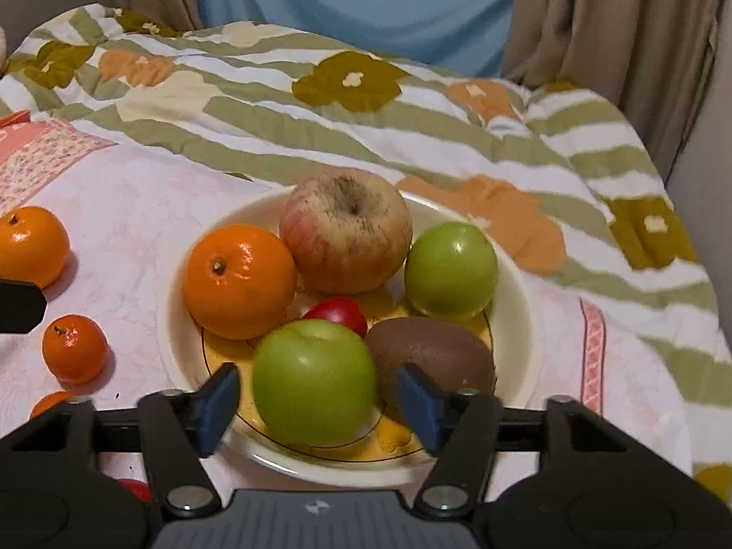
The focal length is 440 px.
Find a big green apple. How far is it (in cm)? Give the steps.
Pixel: (314, 374)
Endpoints: (252, 385), (376, 380)
Size in pixels = √((376 - 252)² + (385 - 380)²) = 124 px
True size ≈ 4.8 cm
Depth = focal length × true size / size in pixels = 440 × 4.8 / 124 = 17.0 cm
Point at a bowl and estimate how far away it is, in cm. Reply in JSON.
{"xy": [388, 455], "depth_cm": 18.3}
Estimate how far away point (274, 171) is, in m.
0.689
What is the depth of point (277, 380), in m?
0.158
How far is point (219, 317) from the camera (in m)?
0.201
